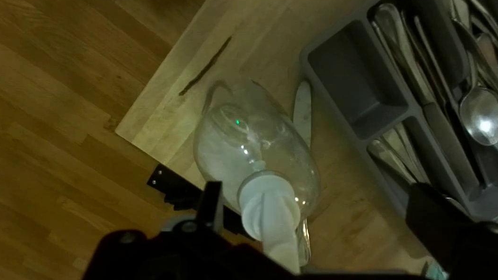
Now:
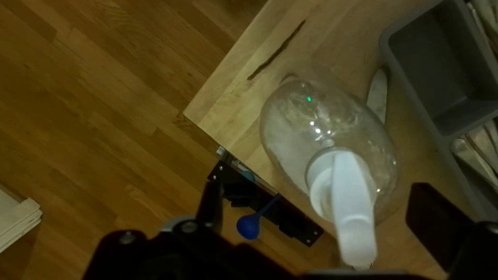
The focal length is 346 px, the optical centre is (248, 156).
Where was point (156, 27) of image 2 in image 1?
[77, 29]
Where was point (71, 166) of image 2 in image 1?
out of view
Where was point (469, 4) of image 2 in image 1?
[373, 22]
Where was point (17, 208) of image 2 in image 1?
out of view
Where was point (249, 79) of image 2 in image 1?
[180, 95]
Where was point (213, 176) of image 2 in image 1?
[152, 181]
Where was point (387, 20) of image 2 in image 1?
[306, 36]
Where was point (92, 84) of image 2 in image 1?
[8, 91]
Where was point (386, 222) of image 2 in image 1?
[319, 218]
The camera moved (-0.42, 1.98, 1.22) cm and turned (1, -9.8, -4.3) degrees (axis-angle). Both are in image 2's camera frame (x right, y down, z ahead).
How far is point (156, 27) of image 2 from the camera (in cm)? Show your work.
In image 1: (77, 29)
Lens distortion: small
Corrected for the turn = (77, 29) rotated by (-1, 9.8, 4.3) degrees = (155, 34)
Parallax in y = 34 - 27 = 7 px, too small to triangulate
Estimated depth ~ 125.4 cm
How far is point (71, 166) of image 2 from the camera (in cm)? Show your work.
In image 1: out of view, so can't triangulate
Estimated depth ~ 151.6 cm
